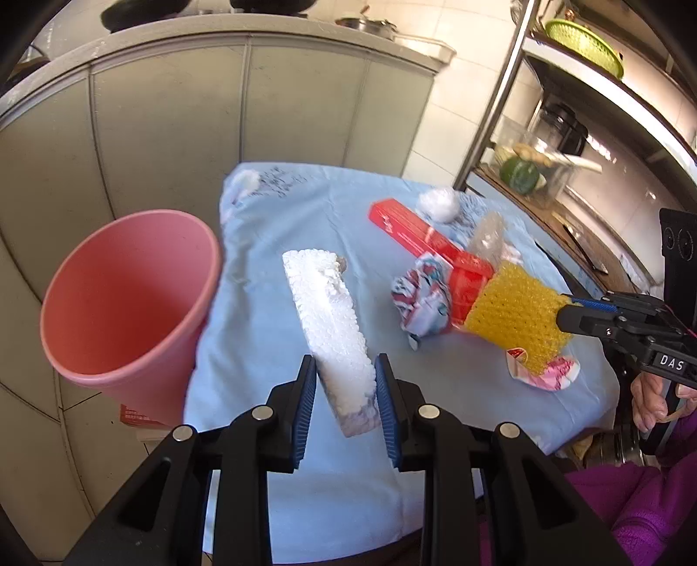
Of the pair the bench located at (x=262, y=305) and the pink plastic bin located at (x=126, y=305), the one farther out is the pink plastic bin.
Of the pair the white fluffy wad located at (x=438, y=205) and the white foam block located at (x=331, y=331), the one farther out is the white fluffy wad.
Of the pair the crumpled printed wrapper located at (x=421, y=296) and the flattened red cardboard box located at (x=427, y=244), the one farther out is the flattened red cardboard box.
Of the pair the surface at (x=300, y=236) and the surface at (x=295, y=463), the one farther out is the surface at (x=300, y=236).
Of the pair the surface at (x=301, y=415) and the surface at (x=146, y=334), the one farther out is the surface at (x=146, y=334).
